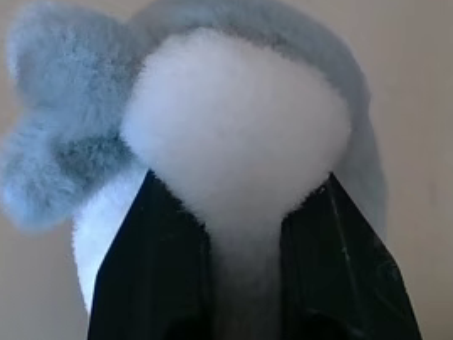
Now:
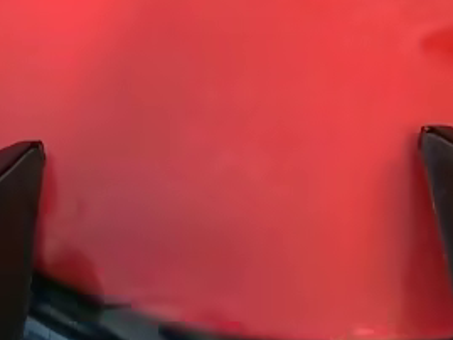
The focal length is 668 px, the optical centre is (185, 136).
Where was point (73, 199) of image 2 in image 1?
out of view
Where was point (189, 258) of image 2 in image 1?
out of view
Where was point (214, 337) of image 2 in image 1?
out of view
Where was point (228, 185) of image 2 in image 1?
out of view
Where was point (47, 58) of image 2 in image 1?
out of view
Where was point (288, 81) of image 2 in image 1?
out of view
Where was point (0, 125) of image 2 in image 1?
out of view
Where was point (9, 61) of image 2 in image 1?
out of view
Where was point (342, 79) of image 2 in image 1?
out of view
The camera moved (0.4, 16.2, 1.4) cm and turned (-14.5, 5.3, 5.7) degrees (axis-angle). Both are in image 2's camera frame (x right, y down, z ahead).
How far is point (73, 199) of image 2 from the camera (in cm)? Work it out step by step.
Match in image 1: out of view, so can't triangulate
Depth ~ 12.7 cm
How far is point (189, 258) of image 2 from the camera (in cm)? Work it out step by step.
Match in image 1: out of view, so can't triangulate
Depth ~ 12.3 cm
